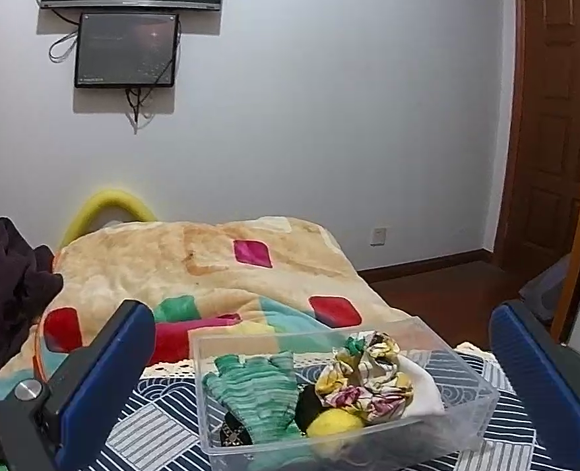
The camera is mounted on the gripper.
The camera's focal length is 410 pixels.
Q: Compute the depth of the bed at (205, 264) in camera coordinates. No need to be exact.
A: 0.8 meters
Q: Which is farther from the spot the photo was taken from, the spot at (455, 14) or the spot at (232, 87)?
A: The spot at (455, 14)
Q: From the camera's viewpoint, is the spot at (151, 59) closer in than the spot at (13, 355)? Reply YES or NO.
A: NO
